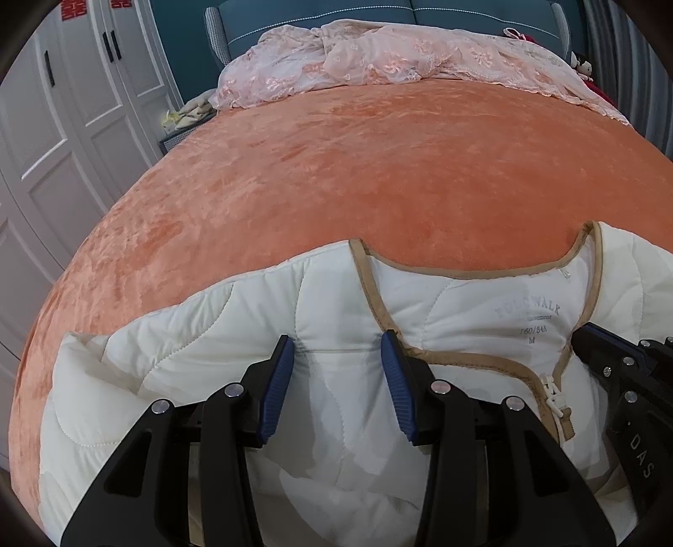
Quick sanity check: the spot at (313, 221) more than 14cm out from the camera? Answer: yes
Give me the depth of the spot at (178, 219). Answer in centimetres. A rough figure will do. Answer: approx. 23cm
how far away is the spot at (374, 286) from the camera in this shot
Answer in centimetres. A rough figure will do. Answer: approx. 13cm
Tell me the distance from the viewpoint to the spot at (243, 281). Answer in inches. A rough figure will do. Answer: approx. 5in
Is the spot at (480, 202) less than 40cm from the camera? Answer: yes
